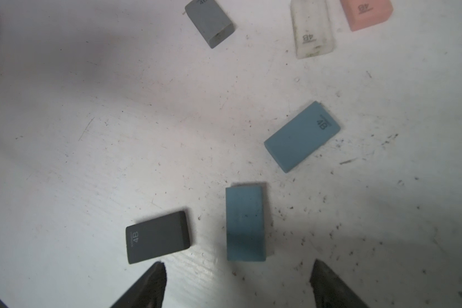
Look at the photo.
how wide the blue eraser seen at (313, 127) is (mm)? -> 25 millimeters
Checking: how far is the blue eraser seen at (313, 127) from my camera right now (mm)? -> 124 millimeters
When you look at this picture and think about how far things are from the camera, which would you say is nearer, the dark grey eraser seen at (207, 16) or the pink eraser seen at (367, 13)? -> the pink eraser
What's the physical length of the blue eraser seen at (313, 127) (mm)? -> 45 millimeters
